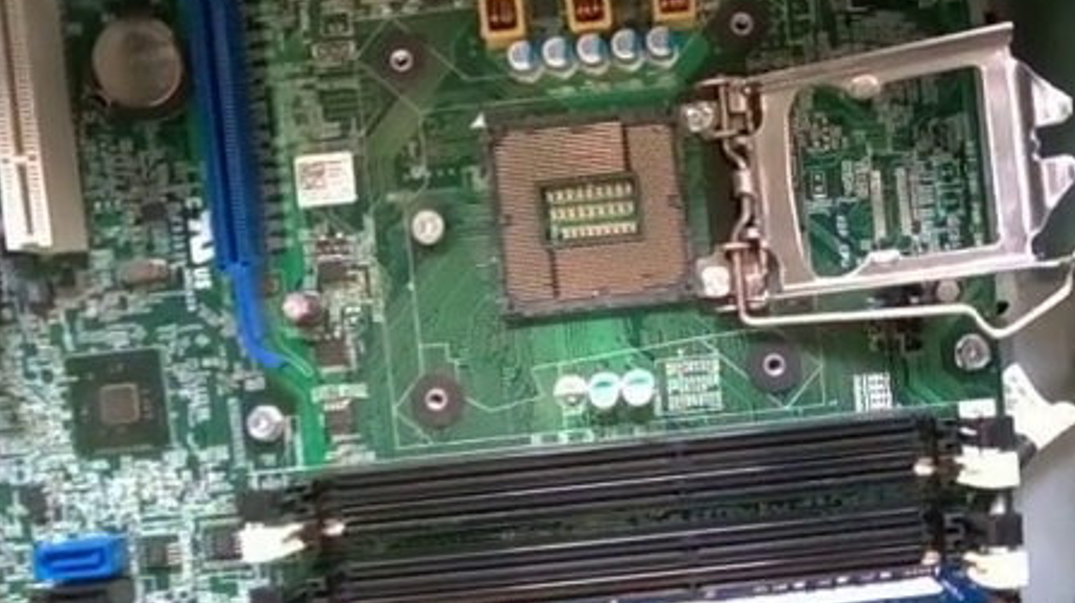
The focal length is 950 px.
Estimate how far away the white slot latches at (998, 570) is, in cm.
18.4
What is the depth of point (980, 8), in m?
0.209
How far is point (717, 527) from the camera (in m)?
0.206
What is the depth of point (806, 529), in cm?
20.6
